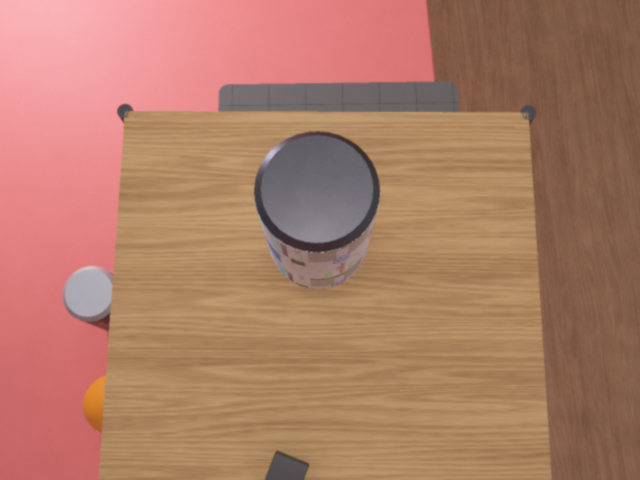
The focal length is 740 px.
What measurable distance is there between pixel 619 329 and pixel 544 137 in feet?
1.55

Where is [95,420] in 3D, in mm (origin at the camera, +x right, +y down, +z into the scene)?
(-227, 183, 751)

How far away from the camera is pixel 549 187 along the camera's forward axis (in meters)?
1.72

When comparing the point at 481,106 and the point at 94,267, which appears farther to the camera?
the point at 481,106

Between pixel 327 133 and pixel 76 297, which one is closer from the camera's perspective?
pixel 327 133

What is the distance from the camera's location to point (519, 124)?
1.711 ft

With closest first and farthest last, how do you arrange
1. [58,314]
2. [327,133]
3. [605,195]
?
[327,133] < [58,314] < [605,195]

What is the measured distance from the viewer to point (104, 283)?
700mm

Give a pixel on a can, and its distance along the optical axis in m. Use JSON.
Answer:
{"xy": [317, 207], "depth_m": 0.381}

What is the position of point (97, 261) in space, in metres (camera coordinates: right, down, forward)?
(-0.252, 0.024, 0.842)

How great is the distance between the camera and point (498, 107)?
1.77 metres

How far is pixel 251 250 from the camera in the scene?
0.50 meters

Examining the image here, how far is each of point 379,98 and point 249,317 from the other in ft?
1.53

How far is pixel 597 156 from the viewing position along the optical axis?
5.701 ft

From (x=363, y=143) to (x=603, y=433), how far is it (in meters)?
1.31

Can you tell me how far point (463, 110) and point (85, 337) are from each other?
1194mm

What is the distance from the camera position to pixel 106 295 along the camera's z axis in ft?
2.29

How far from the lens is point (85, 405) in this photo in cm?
75.8
